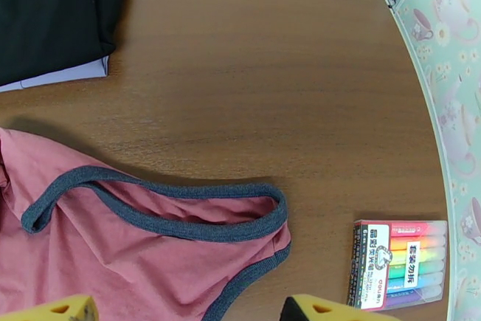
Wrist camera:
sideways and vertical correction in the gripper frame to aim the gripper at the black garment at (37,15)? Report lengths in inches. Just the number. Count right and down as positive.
-7.9, -3.4
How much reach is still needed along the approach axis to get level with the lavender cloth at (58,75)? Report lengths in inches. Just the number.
11.1
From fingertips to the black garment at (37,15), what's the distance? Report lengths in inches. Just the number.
14.8
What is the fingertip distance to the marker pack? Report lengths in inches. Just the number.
10.6
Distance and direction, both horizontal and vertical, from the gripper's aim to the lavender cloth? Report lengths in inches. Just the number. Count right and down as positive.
-6.5, -0.3
